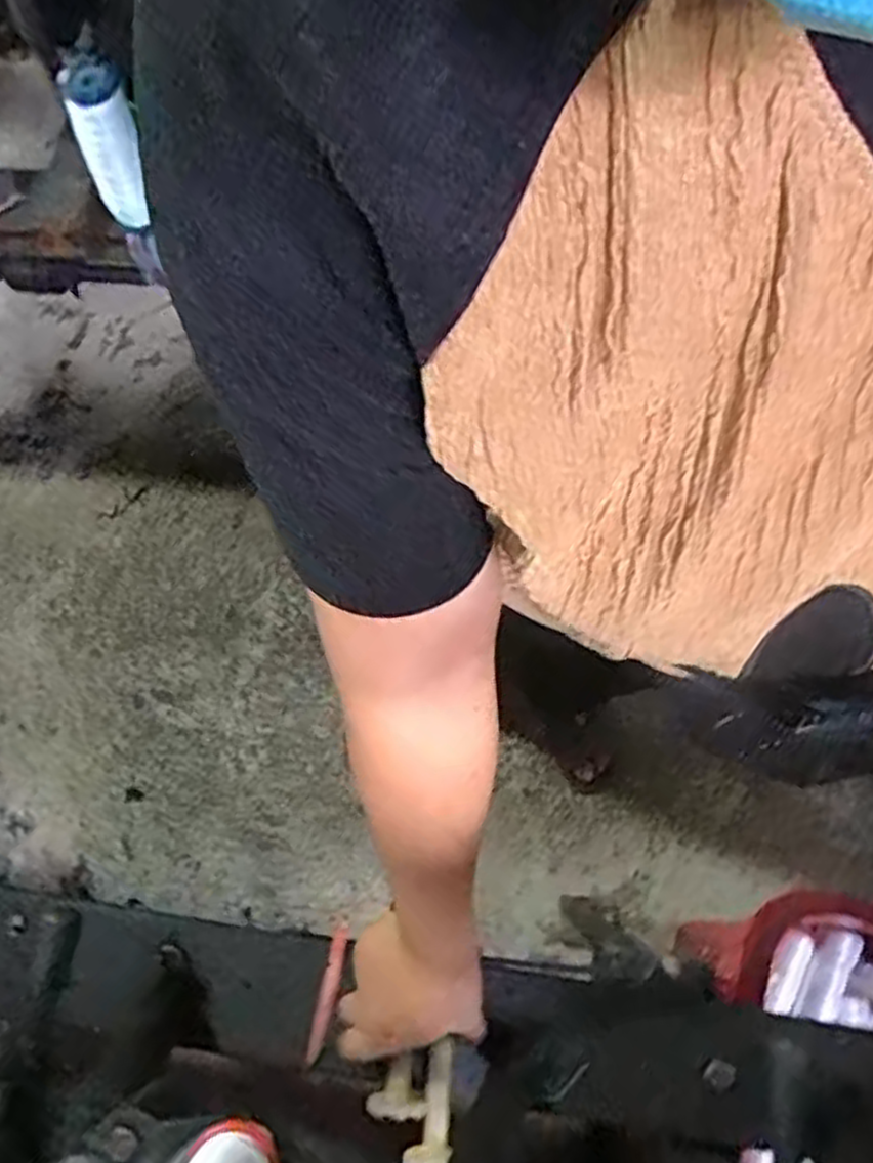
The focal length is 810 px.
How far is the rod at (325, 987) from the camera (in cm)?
58.1
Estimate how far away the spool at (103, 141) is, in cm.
73.2
